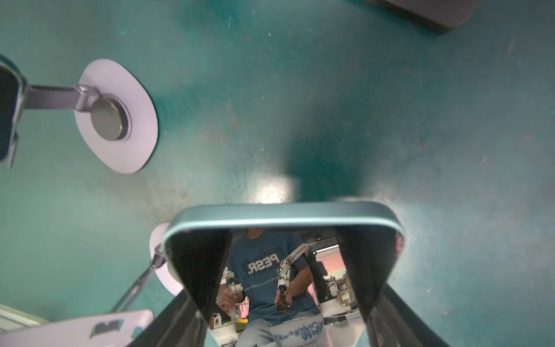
From the lens, the spot at pixel (203,294) is about 7.4 cm away.
A straight line from the spot at pixel (409,120) to the spot at pixel (77,126) would be 27.3 cm long.
The distance between the camera and the spot at pixel (77,126) comes out to 17.8 cm.
Straight-line distance, the spot at pixel (68,123) to the spot at pixel (284,136): 20.5 cm.
The z-distance from the camera to the spot at pixel (409,120) is 11.8 cm.
The scene depth at the spot at pixel (284,136) is 13.6 cm.
As the crow flies, the spot at pixel (468,52) to the spot at pixel (139,186) is 25.6 cm.
In camera coordinates, the spot at pixel (139,186) has a depth of 17.8 cm.
